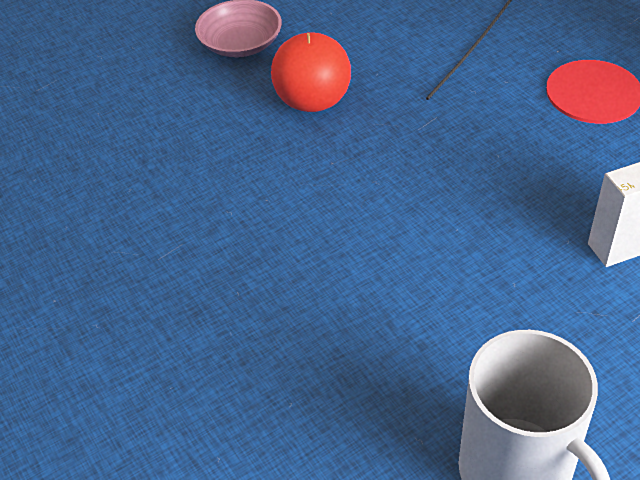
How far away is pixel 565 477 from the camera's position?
0.625 meters

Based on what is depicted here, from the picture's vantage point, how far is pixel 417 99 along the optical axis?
3.092ft

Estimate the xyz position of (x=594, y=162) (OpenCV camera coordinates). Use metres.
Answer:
(0.251, -0.071, 0.873)

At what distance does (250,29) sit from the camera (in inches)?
40.37

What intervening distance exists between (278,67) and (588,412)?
464mm

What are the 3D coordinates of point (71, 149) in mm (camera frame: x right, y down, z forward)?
(-239, -87, 919)

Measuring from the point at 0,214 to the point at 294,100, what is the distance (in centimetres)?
28.9

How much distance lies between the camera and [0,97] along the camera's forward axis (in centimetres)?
97.7

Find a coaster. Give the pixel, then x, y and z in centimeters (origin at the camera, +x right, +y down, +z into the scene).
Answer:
[594,91], at (26.8, -14.5, 93.1)

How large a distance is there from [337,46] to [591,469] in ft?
1.588

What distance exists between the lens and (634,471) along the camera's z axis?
669 millimetres

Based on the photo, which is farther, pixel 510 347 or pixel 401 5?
pixel 401 5

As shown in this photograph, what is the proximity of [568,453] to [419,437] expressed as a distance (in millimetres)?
130

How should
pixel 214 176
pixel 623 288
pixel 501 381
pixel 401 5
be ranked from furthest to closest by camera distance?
pixel 401 5
pixel 214 176
pixel 623 288
pixel 501 381

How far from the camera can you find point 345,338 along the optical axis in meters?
0.756

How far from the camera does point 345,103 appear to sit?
94.4 cm

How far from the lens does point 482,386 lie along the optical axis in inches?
25.48

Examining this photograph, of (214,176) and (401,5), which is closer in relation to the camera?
(214,176)
